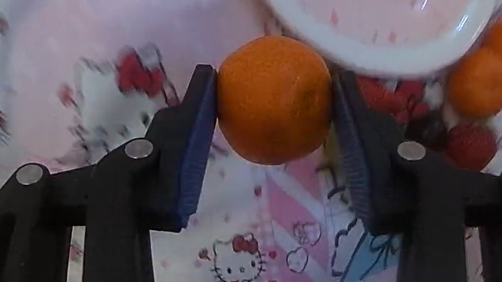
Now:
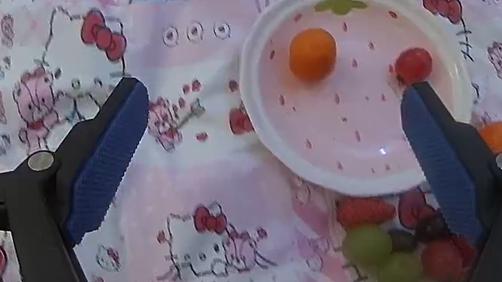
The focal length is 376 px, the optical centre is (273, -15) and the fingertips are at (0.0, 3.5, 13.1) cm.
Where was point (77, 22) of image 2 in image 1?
out of view
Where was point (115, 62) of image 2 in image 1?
out of view
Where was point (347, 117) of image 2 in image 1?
out of view
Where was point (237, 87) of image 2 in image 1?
out of view
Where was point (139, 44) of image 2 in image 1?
out of view
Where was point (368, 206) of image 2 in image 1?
[360, 88]
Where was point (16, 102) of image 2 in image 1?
out of view
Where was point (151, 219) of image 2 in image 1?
[53, 63]
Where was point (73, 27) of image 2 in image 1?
out of view
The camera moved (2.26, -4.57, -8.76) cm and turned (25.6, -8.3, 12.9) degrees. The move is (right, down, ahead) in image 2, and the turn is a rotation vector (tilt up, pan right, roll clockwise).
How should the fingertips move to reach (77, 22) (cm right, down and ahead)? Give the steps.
Match in image 1: out of view, so can't triangulate
Depth ~ 28.3 cm
Right of the camera ~ -16.4 cm
Down from the camera ~ 3.1 cm
From the fingertips = (right, down, depth) - fingertips = (-16.4, 3.1, 28.3) - (0.0, 3.5, 13.1) = (-16.4, -0.4, 15.2) cm
Between the fingers? no
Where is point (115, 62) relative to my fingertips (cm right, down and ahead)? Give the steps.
Match in image 1: out of view, so can't triangulate
Depth ~ 27.6 cm
Right of the camera ~ -12.6 cm
Down from the camera ~ 6.2 cm
From the fingertips = (right, down, depth) - fingertips = (-12.6, 6.2, 27.6) - (0.0, 3.5, 13.1) = (-12.6, 2.7, 14.5) cm
Between the fingers? no
